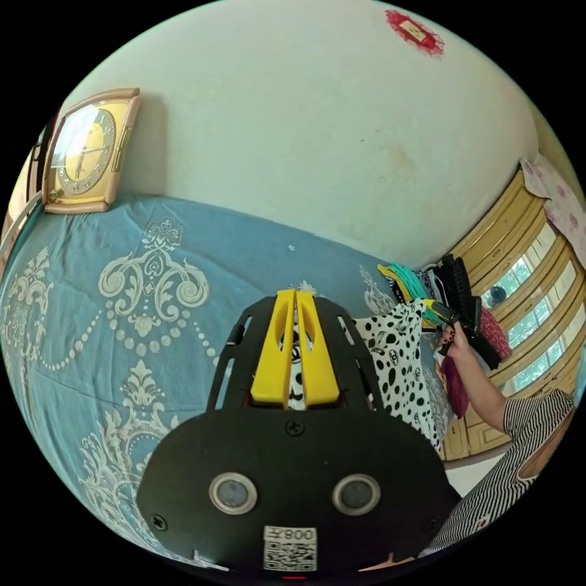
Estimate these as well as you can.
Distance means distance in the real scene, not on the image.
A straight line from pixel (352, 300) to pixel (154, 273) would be 692 mm long.
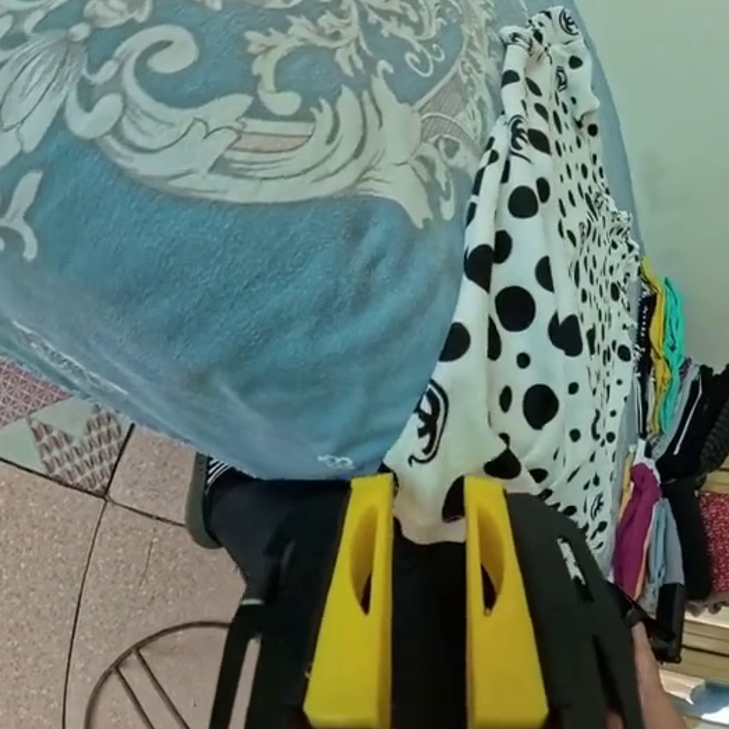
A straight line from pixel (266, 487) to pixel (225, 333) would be 400 mm long.
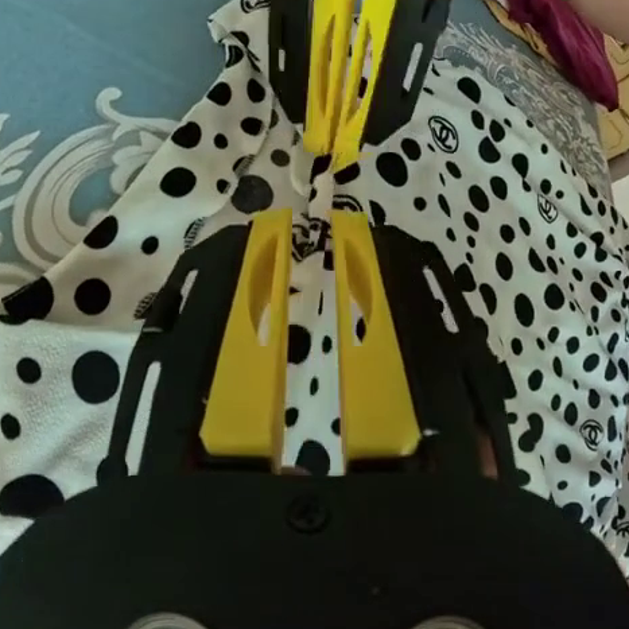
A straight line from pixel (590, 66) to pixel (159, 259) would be 927 mm long.
